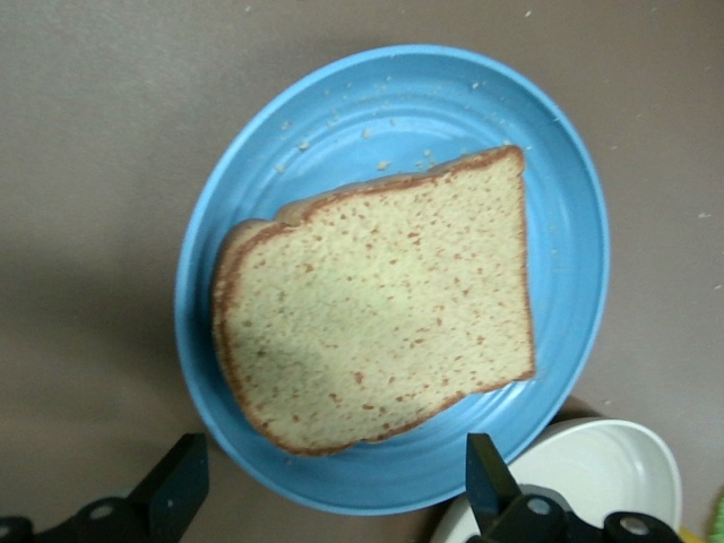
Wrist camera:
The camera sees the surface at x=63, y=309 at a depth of 15.8 cm.
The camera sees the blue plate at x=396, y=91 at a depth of 17.5 cm.
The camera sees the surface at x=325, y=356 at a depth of 18.0 cm.
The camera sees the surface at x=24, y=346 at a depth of 15.6 cm.
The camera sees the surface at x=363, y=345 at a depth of 18.6 cm.
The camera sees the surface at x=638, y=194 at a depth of 25.4 cm.
